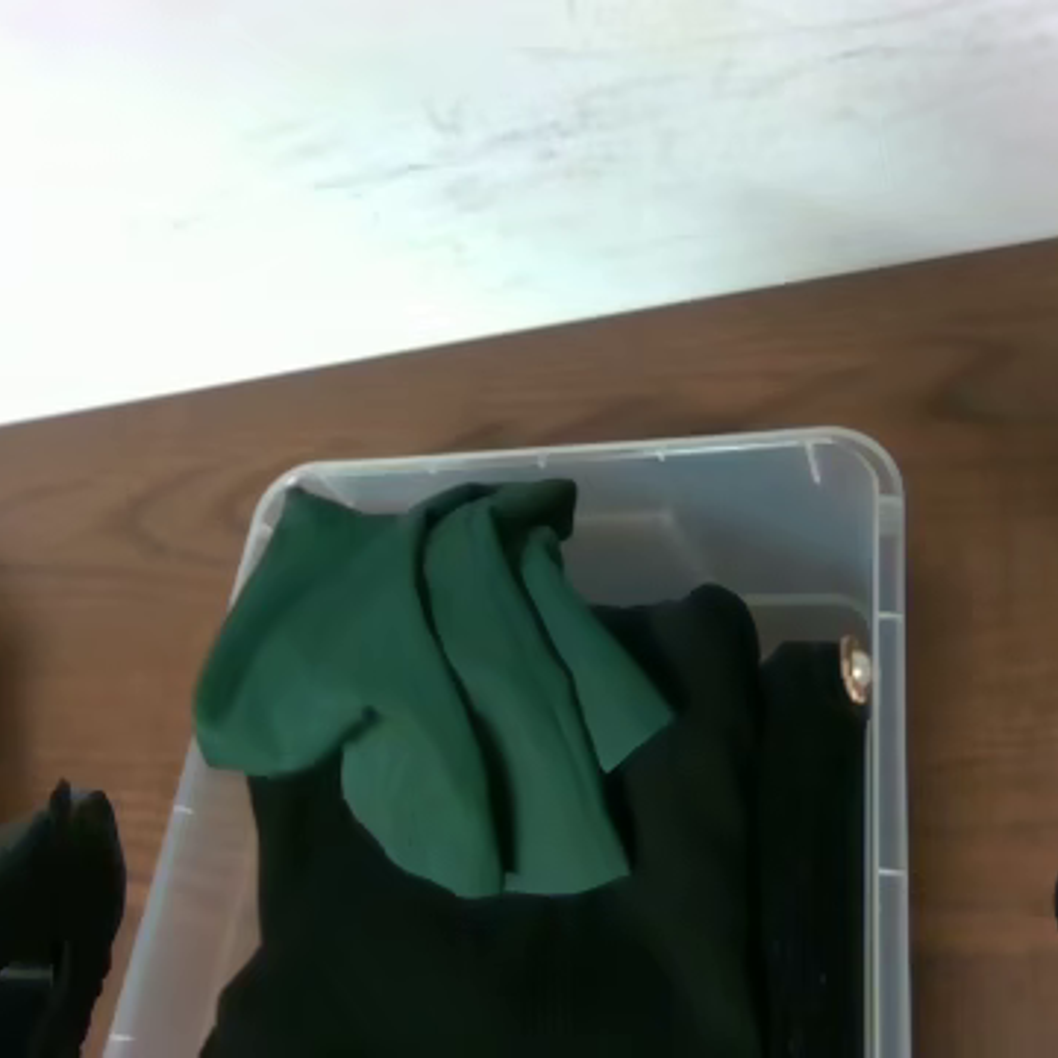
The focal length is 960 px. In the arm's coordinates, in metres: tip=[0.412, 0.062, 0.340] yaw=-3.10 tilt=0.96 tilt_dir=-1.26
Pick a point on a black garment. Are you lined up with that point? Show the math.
Black garment: pixel (809, 809)
Going straight down, the gripper lands at: (865, 978)
Error right in the picture ≈ -0.012 m
Error up in the picture ≈ 0.051 m
Picture right, in the arm's axes = (cos(yaw), sin(yaw)) = (cos(-3.10), sin(-3.10)) = (-0.999, -0.042)
Picture up, in the arm's axes = (-sin(yaw), cos(yaw)) = (0.042, -0.999)
Move = error right × picture right + error up × picture up = -0.012 × (-0.999, -0.042) + 0.051 × (0.042, -0.999) = (0.014, -0.050) m
New position = tip + move = (0.412, 0.062) + (0.014, -0.050) = (0.426, 0.012) m
Length of the move = √(0.014² + (-0.050)²) = 0.052 m
Lined up (within 0.02 m)? 0.052 ≥ 0.02, so no
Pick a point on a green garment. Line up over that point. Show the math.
Green garment: pixel (415, 650)
Going straight down, the gripper lands at: (865, 978)
Error right in the picture ≈ -0.133 m
Error up in the picture ≈ 0.103 m
Picture right, in the arm's axes = (cos(yaw), sin(yaw)) = (cos(-3.10), sin(-3.10)) = (-0.999, -0.042)
Picture up, in the arm's axes = (-sin(yaw), cos(yaw)) = (0.042, -0.999)
Move = error right × picture right + error up × picture up = -0.133 × (-0.999, -0.042) + 0.103 × (0.042, -0.999) = (0.137, -0.097) m
New position = tip + move = (0.412, 0.062) + (0.137, -0.097) = (0.549, -0.035) m
Length of the move = √(0.137² + (-0.097)²) = 0.168 m
Already lined up (within 0.02 m)? 0.168 ≥ 0.02, so no
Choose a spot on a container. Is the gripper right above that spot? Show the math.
Container: pixel (756, 512)
Going straight down, the gripper lands at: (865, 978)
Error right in the picture ≈ -0.025 m
Error up in the picture ≈ 0.176 m
Picture right, in the arm's axes = (cos(yaw), sin(yaw)) = (cos(-3.10), sin(-3.10)) = (-0.999, -0.042)
Picture up, in the arm's axes = (-sin(yaw), cos(yaw)) = (0.042, -0.999)
Move = error right × picture right + error up × picture up = -0.025 × (-0.999, -0.042) + 0.176 × (0.042, -0.999) = (0.032, -0.175) m
New position = tip + move = (0.412, 0.062) + (0.032, -0.175) = (0.444, -0.113) m
Length of the move = √(0.032² + (-0.175)²) = 0.178 m
Lined up (within 0.02 m)? 0.178 ≥ 0.02, so no
